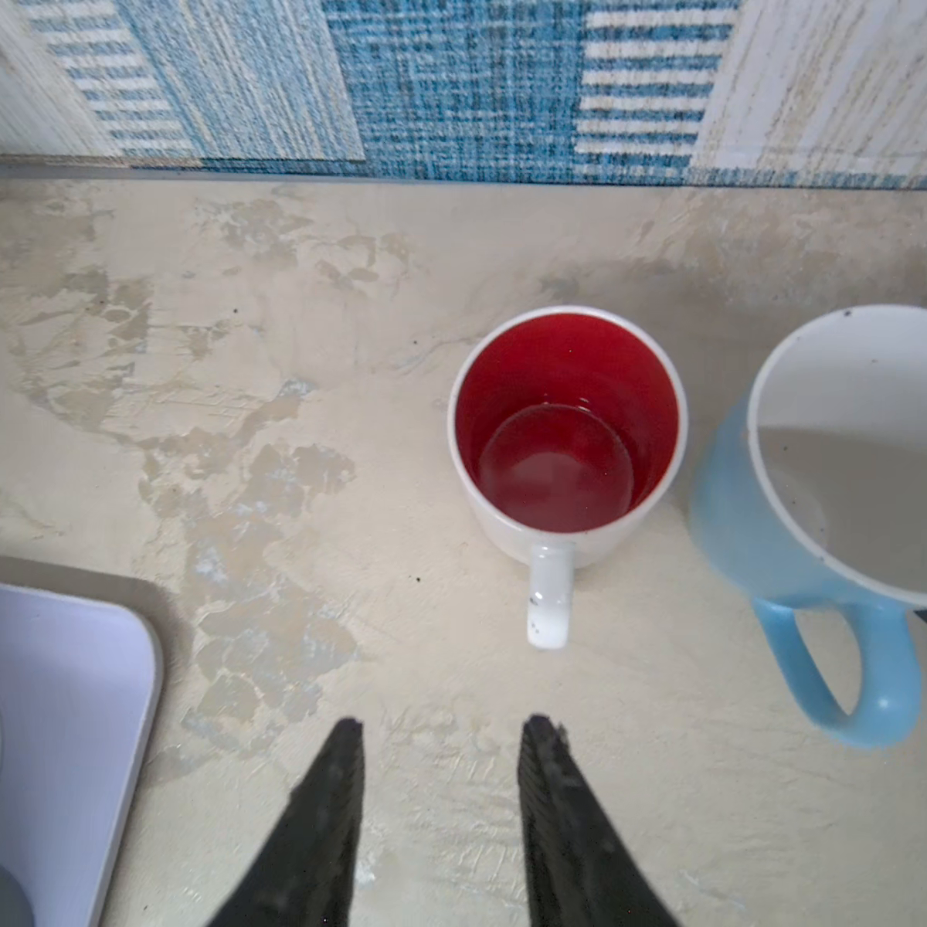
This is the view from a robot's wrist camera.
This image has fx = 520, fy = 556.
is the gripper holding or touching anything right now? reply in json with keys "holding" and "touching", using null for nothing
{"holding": null, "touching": null}
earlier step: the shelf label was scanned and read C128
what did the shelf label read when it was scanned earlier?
it read C128
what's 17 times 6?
17 times 6 is 102.
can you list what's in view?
there's a white mug with a red inside, a light blue mug, part of a pale lavender tray-like thing, a blue and white patterned surface, a worn beige surface and two dark gripper fingers.
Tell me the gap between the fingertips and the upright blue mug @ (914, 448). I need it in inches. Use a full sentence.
The distance from the fingertips to the upright blue mug @ (914, 448) is 7.7 inches.
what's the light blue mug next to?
it's next to the smaller white mug with the red inside.
